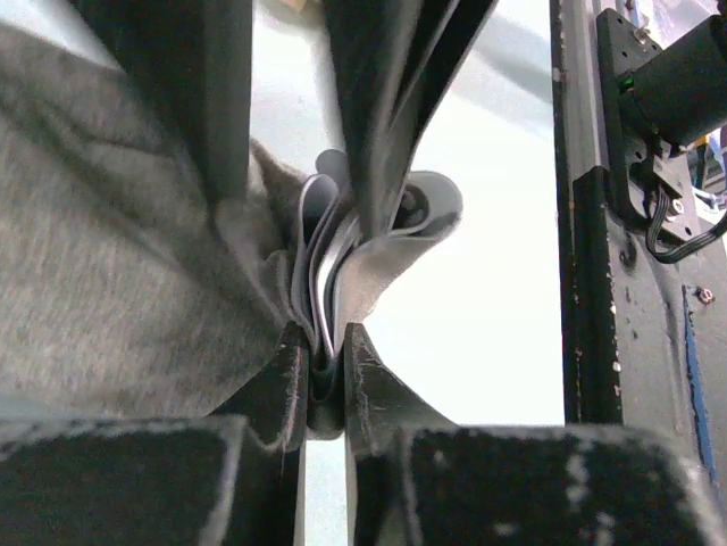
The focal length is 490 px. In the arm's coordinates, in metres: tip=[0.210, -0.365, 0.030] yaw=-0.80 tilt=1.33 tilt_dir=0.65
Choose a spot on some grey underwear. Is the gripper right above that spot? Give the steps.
Grey underwear: pixel (57, 262)
Where the gripper would land: (332, 336)
Error right in the picture ≈ -0.080 m
Error up in the picture ≈ 0.018 m
Picture right, in the arm's axes = (cos(yaw), sin(yaw)) = (cos(-0.80), sin(-0.80)) = (0.697, -0.717)
Picture up, in the arm's axes = (-sin(yaw), cos(yaw)) = (0.717, 0.697)
Move = error right · picture right + error up · picture up = -0.080 · (0.697, -0.717) + 0.018 · (0.717, 0.697) = (-0.043, 0.070) m
Goal = tip + move = (0.210, -0.365) + (-0.043, 0.070) = (0.167, -0.295) m
Length of the move = √((-0.043)² + 0.070²) = 0.082 m
Lined up (within 0.02 m)? 0.082 ≥ 0.02, so no
